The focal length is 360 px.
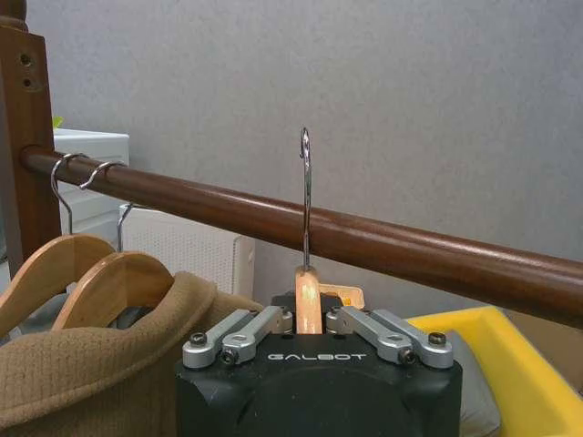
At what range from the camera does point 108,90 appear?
1.494 m

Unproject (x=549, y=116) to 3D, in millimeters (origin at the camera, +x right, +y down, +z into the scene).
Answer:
(937, -373, 1269)

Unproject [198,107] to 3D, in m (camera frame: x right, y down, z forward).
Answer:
(-0.364, -0.460, 1.448)

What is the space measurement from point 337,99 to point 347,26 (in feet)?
0.830

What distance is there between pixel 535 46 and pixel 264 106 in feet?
3.182

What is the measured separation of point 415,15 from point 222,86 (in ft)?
2.459

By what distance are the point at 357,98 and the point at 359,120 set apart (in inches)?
3.16

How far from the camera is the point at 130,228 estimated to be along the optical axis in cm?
133.9

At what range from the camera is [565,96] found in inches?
49.17

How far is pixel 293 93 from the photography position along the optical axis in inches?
53.95

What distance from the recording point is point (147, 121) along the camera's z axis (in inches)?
59.01

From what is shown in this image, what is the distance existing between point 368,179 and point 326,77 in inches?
16.51

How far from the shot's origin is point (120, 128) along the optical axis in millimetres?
1517

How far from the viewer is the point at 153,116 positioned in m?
1.489

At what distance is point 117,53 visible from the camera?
56.89 inches

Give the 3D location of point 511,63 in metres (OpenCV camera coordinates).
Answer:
(0.783, -0.554, 1.242)

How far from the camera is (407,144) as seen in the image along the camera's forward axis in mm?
1356

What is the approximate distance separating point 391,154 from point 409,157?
0.231ft
